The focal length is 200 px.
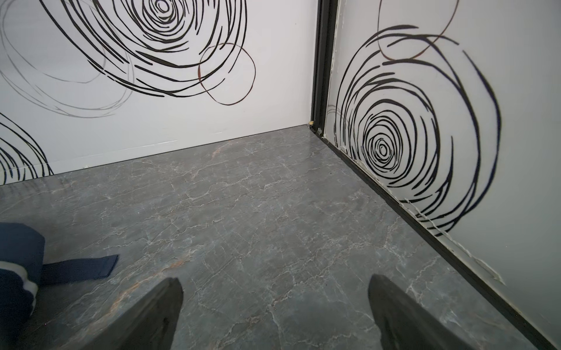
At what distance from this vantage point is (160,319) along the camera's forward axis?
7.7cm

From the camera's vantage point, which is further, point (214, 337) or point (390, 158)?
point (390, 158)

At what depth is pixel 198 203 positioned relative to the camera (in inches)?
11.93

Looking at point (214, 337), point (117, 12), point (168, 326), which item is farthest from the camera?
point (117, 12)

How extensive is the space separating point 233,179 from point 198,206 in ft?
0.242

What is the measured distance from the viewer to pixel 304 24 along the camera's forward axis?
0.418 m

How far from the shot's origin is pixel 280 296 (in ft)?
0.638

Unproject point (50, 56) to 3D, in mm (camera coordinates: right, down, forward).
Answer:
(-389, -191, 340)

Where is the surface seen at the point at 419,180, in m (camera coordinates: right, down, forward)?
(0.219, 0.010, 0.295)

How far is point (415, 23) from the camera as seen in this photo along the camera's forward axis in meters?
0.257

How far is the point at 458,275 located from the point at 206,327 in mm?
252

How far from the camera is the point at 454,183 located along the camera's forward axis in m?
0.248

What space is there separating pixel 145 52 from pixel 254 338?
46.5cm

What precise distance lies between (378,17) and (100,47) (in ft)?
1.572

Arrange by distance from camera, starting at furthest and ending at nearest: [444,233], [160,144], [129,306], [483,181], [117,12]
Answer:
[160,144], [117,12], [444,233], [483,181], [129,306]

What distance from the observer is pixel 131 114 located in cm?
41.5

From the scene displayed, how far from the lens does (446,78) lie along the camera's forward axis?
9.24 inches

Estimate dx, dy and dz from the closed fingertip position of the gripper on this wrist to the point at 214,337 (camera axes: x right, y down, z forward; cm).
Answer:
(-5.2, 8.5, 7.8)

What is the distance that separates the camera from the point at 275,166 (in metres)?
0.366

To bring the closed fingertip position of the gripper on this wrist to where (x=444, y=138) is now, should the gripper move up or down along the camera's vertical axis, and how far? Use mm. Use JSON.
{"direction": "up", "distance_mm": 92}

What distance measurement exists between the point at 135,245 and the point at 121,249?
1.6 centimetres

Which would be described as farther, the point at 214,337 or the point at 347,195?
the point at 347,195

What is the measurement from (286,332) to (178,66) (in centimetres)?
45.3

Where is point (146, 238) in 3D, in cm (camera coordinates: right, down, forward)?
(-16.9, 8.0, 25.8)

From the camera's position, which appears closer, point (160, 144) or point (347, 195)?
point (347, 195)

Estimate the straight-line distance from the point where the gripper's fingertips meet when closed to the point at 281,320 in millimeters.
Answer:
114

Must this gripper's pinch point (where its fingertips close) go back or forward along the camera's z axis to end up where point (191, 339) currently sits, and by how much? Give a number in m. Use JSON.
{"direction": "forward", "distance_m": 0.078}
